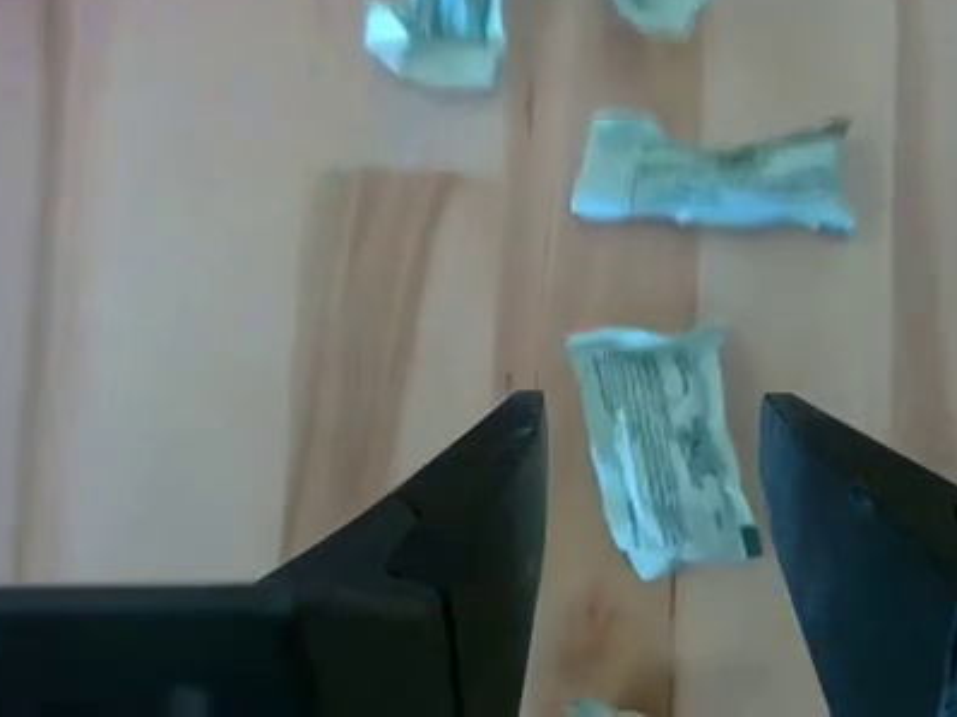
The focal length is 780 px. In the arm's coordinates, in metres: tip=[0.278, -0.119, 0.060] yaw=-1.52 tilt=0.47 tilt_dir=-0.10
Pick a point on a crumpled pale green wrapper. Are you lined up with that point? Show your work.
Crumpled pale green wrapper: at (657, 443)
Where the gripper would land: (615, 412)
Error right in the image ~ 0.010 m
Error up in the image ~ -0.007 m
Image right, in the arm's axes = (cos(yaw), sin(yaw)) = (cos(-1.52), sin(-1.52)) = (0.051, -0.999)
Image up, in the arm's axes = (-sin(yaw), cos(yaw)) = (0.999, 0.051)
Move = error right * image right + error up * image up = 0.010 * (0.051, -0.999) + (-0.007) * (0.999, 0.051) = (-0.006, -0.010) m
New position = tip + move = (0.278, -0.119) + (-0.006, -0.010) = (0.272, -0.129) m
Length of the move = sqrt((-0.006)**2 + (-0.010)**2) = 0.012 m
Lined up (within 0.02 m)? 0.012 < 0.02, so yes
